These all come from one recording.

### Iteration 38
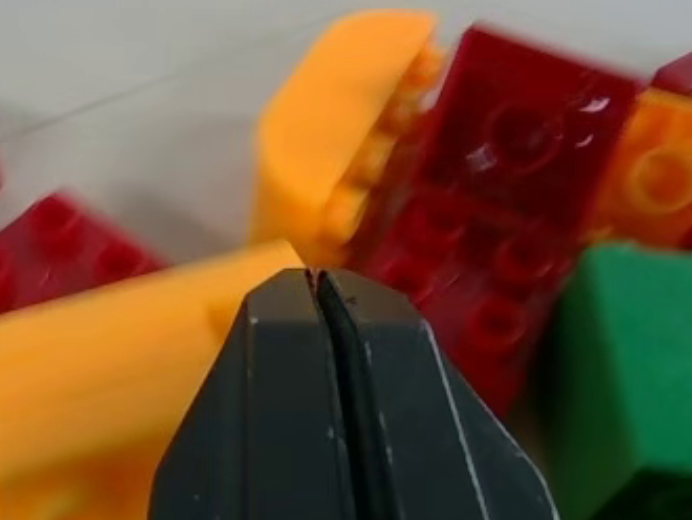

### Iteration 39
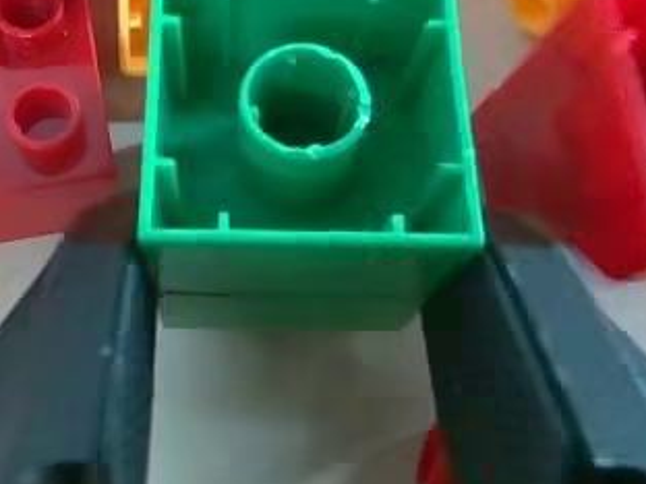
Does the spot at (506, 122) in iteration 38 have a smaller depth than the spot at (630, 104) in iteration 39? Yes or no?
No

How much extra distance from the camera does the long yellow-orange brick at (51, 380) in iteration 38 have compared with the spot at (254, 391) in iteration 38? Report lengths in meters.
Roughly 0.04 m

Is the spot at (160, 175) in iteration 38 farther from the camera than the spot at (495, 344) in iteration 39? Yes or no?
Yes

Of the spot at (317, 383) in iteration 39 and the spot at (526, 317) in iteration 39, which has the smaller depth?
The spot at (526, 317) in iteration 39

